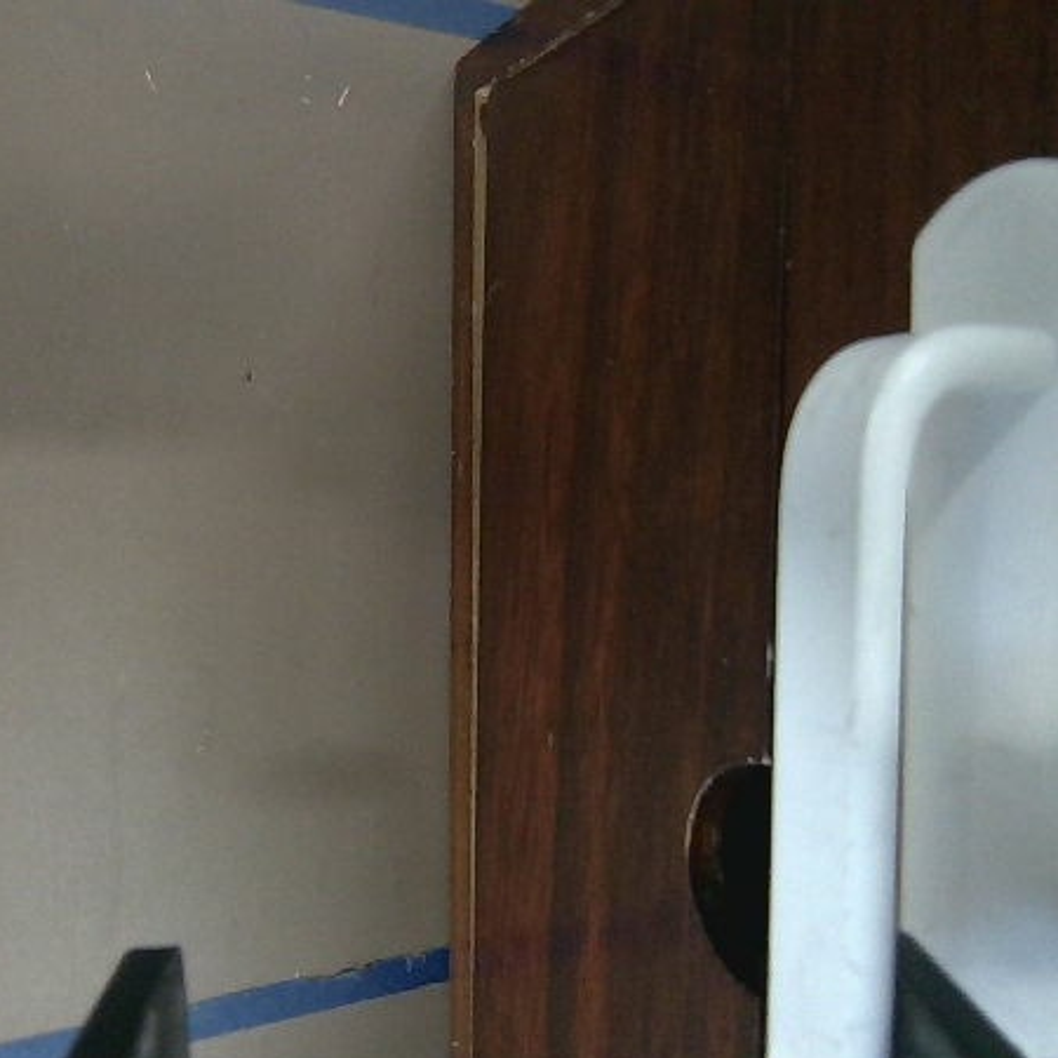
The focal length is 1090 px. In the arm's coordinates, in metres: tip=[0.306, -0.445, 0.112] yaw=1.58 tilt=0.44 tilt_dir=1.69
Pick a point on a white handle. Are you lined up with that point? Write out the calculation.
White handle: at (847, 821)
Going straight down, the gripper lands at: (274, 786)
Error right in the image ≈ 0.015 m
Error up in the image ≈ 0.032 m (as if seen from straight overhead; perspective puts the point's pixel below the landing spot)
Image right, in the arm's axes = (cos(yaw), sin(yaw)) = (cos(1.58), sin(1.58)) = (-0.009, 1.000)
Image up, in the arm's axes = (-sin(yaw), cos(yaw)) = (-1.000, -0.009)
Move = error right * image right + error up * image up = 0.015 * (-0.009, 1.000) + 0.032 * (-1.000, -0.009) = (-0.032, 0.015) m
New position = tip + move = (0.306, -0.445) + (-0.032, 0.015) = (0.274, -0.430) m
Distance to move = sqrt((-0.032)^2 + 0.015^2) = 0.035 m
Lined up (within 0.02 m)? 0.035 >= 0.02, so no
